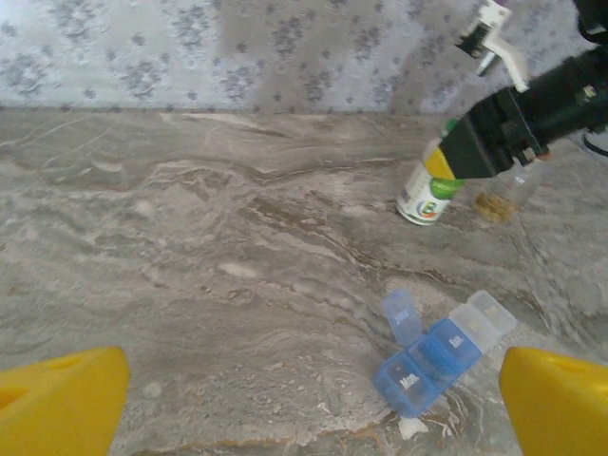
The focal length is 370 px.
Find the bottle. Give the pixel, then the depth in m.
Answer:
(425, 197), 0.397 m

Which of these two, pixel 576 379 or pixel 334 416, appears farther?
pixel 334 416

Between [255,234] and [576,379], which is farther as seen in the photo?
[255,234]

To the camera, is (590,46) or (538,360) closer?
(538,360)

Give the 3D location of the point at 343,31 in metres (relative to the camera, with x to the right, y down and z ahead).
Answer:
(0.046, -0.258, 0.486)

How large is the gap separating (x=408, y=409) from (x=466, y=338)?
83 millimetres

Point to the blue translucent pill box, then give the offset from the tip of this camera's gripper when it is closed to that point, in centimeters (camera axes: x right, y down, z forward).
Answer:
(442, 356), offset (10.2, 6.4, 19.3)

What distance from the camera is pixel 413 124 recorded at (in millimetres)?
590

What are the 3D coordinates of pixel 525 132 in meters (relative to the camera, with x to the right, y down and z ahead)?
(0.172, -0.076, 0.293)

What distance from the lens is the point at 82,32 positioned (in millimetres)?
385

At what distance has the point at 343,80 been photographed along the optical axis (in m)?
0.539

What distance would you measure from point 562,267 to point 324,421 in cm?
34.1

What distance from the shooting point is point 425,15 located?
51.1cm

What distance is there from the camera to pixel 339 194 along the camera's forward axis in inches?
16.80

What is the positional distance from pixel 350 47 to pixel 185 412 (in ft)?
1.552

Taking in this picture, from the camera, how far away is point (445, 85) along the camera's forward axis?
615 millimetres

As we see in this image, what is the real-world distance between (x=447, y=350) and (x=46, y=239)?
0.334 metres

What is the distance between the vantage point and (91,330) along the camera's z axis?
26.1cm

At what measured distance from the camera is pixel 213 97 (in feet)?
1.599

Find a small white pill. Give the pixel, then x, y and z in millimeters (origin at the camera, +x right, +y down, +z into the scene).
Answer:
[411, 427], at (73, 142, 263)
